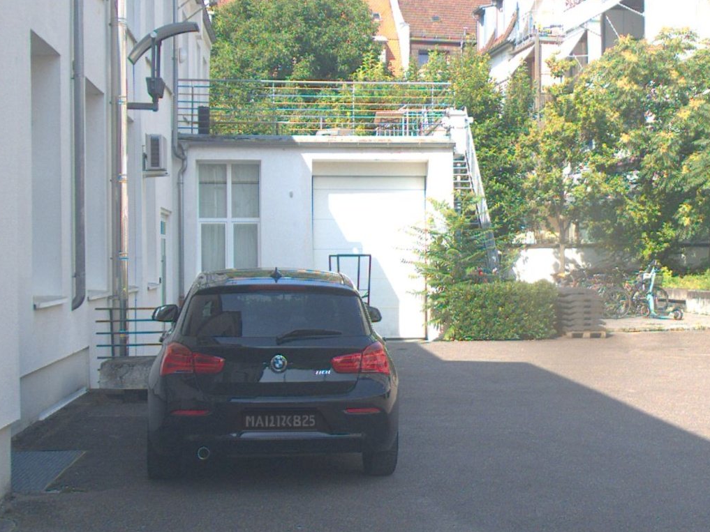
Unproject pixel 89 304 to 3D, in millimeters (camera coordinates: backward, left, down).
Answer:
(-13206, 3027, 420)

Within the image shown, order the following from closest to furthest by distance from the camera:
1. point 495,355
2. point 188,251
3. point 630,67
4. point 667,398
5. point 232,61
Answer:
point 667,398 → point 495,355 → point 188,251 → point 630,67 → point 232,61

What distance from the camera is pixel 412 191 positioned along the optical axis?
2435 cm

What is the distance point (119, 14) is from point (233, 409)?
851cm

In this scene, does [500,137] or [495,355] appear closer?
[495,355]

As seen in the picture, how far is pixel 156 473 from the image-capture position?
7.95 meters

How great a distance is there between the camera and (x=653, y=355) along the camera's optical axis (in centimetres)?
1826

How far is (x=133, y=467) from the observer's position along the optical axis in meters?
8.37

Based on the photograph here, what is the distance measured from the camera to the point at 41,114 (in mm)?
11786

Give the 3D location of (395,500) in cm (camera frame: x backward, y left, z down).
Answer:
(-747, -27, 149)

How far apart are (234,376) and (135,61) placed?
8.93 meters

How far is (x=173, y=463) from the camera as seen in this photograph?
7823 millimetres

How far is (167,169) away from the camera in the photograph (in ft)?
71.9

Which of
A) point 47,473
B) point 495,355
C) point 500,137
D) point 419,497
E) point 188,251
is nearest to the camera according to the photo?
point 419,497

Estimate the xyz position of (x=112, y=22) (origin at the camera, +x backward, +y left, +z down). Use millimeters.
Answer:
(-14972, 3147, -3027)

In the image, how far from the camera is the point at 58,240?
38.8ft

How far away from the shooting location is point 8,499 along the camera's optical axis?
7075mm

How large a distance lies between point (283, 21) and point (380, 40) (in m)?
14.0

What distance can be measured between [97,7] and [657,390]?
8.04m

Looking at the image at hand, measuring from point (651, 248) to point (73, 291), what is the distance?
21867mm

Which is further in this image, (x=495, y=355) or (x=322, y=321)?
(x=495, y=355)

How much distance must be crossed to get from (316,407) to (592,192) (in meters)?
23.6

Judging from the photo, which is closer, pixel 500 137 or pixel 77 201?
pixel 77 201
